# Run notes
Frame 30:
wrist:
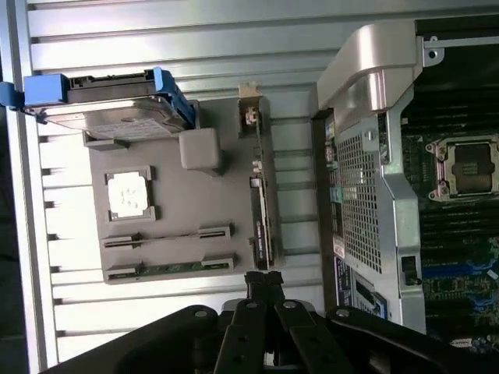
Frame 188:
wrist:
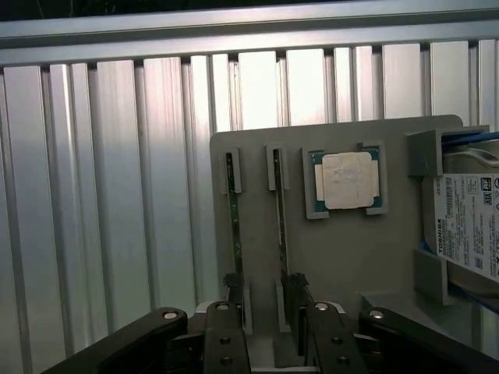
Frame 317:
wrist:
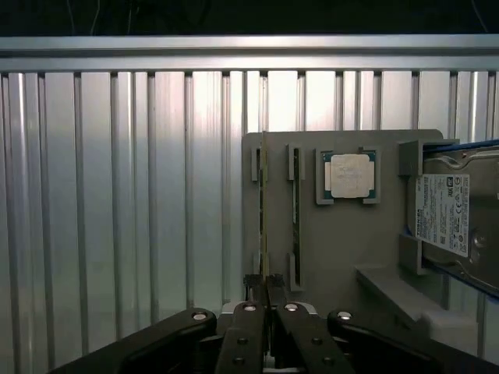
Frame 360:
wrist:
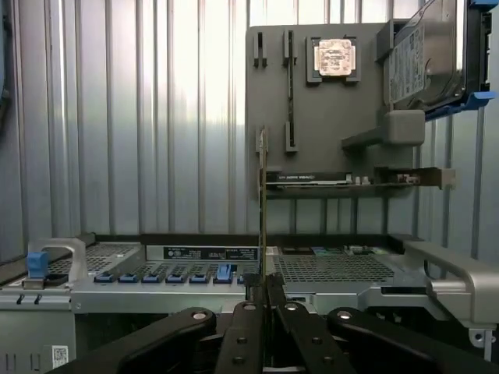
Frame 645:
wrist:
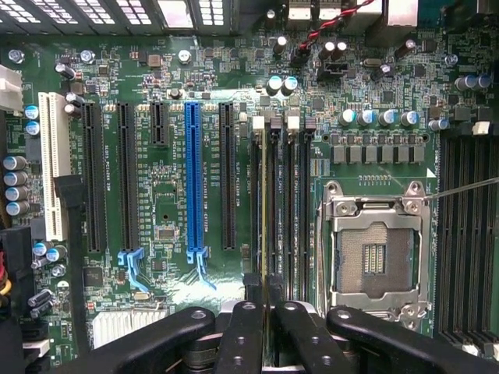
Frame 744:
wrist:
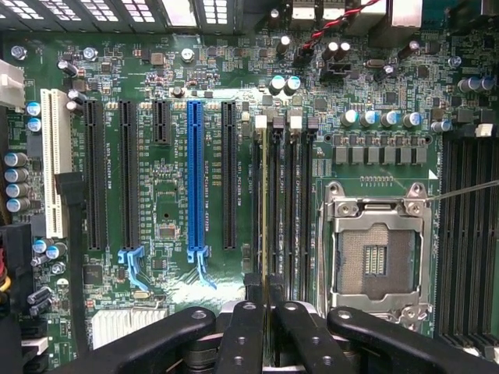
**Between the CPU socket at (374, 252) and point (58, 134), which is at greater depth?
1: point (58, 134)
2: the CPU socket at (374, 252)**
2

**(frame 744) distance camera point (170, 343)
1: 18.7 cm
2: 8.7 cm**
2

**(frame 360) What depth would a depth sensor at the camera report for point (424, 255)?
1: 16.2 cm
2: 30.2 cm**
2

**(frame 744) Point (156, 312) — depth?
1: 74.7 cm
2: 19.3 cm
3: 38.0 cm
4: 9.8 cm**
2

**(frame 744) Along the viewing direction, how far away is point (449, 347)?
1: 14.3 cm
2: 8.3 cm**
2

